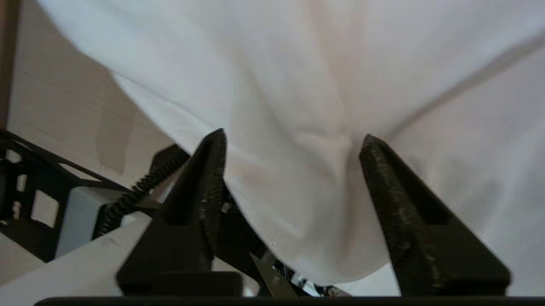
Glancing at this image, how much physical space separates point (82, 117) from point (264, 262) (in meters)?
0.986

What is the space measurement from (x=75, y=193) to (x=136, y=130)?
638mm

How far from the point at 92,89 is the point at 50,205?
2.488ft

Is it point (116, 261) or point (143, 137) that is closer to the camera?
point (116, 261)

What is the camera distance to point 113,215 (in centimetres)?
35.2

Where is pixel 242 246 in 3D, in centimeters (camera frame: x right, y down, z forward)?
(-4.4, 13.0, 38.3)

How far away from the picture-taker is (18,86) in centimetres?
107.5

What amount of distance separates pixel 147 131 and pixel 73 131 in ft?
1.075

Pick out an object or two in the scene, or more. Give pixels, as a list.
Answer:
- duvet (298,106)

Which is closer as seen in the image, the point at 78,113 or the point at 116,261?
the point at 116,261

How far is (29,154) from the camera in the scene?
0.389m

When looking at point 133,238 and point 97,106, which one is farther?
point 97,106

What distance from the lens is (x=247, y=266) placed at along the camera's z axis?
0.359 meters

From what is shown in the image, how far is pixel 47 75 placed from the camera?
1.030 meters

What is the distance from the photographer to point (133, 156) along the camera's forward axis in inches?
38.10

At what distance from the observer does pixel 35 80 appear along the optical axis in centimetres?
104.8

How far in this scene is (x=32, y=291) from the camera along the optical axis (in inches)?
8.65

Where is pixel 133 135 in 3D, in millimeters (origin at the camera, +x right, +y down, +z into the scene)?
(-491, -65, 960)
